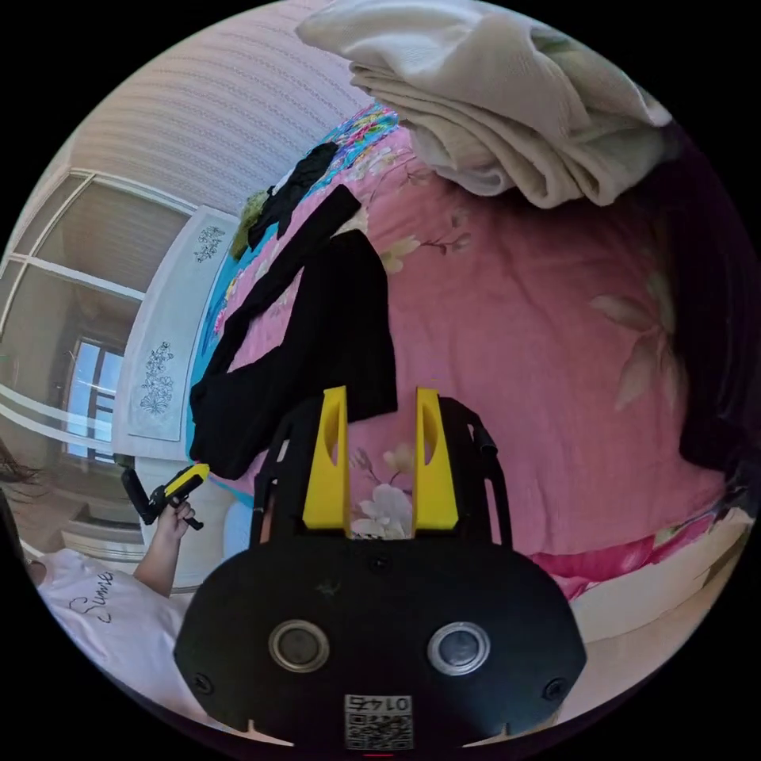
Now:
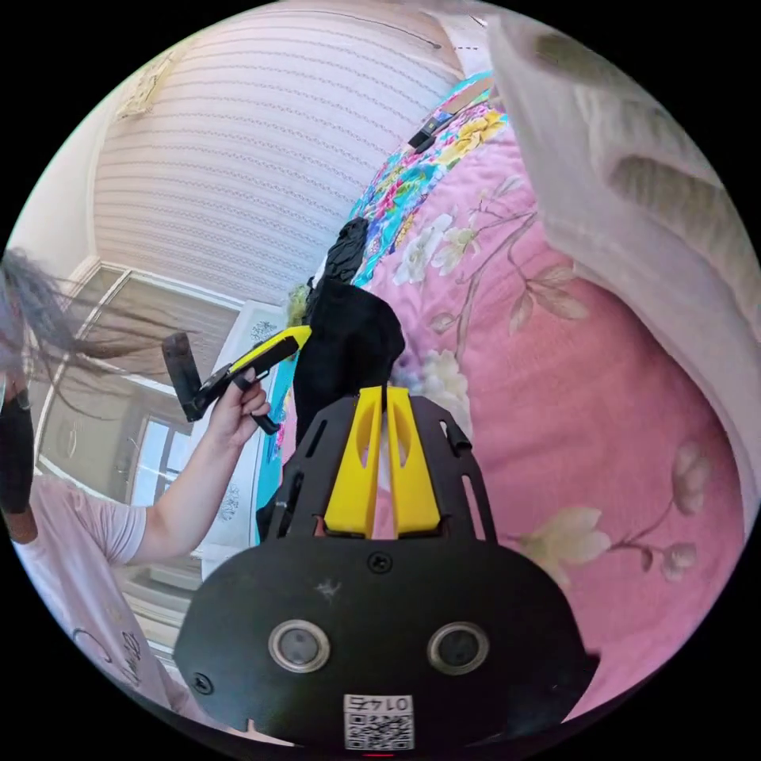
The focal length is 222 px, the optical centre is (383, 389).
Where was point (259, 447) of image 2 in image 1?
[195, 341]
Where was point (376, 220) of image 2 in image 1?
[345, 147]
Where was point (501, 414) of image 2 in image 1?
[380, 221]
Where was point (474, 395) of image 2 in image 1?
[371, 218]
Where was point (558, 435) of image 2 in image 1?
[402, 219]
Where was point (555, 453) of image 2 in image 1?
[399, 225]
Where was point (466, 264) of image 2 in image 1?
[386, 169]
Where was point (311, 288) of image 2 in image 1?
[271, 195]
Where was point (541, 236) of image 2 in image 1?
[424, 158]
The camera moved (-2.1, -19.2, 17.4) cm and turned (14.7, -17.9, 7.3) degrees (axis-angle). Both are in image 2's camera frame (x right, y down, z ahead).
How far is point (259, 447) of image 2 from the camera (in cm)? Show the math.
Match in image 1: (195, 341)
Lens distortion: too large to triangulate
Estimated depth ~ 123.0 cm
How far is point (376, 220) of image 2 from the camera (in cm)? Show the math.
Match in image 1: (345, 147)
Lens distortion: too large to triangulate
Estimated depth ~ 58.5 cm
